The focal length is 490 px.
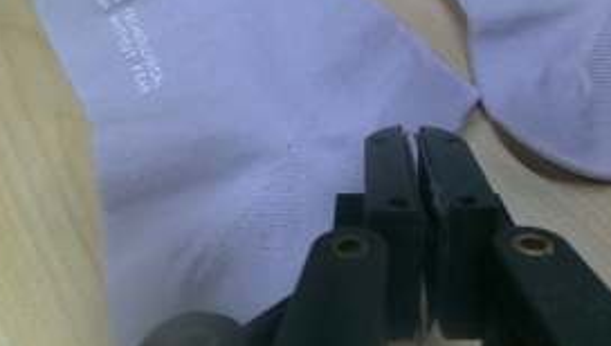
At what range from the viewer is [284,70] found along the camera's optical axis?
12.0 cm

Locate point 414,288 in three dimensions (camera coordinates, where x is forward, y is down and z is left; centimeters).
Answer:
(7.5, 1.8, -1.7)

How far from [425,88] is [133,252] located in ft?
0.233

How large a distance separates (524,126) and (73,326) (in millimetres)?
117

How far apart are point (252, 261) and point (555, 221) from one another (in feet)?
0.228

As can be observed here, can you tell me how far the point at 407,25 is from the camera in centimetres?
13.5

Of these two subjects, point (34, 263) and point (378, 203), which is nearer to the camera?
point (378, 203)

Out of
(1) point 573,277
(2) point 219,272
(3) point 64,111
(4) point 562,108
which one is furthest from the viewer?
(3) point 64,111

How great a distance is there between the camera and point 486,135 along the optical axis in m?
0.117

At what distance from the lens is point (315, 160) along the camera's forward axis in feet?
0.337

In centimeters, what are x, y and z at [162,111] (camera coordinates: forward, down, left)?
(11.7, -1.4, 3.2)

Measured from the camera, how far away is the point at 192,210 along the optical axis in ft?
0.336

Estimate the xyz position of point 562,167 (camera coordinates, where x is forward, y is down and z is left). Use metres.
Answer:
(0.113, -0.001, -0.063)

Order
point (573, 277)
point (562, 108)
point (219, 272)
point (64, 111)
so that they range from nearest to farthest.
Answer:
point (573, 277)
point (219, 272)
point (562, 108)
point (64, 111)

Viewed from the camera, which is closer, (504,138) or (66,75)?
(504,138)

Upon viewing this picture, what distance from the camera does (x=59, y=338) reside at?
12.1cm

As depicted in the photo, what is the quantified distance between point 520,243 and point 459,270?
0.41 inches

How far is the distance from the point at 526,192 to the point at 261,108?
0.216ft

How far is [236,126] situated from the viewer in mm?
110

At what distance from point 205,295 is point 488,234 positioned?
0.053 m

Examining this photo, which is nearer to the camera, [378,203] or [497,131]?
[378,203]

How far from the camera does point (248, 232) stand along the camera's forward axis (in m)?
0.099

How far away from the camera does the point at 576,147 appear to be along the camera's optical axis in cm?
11.3
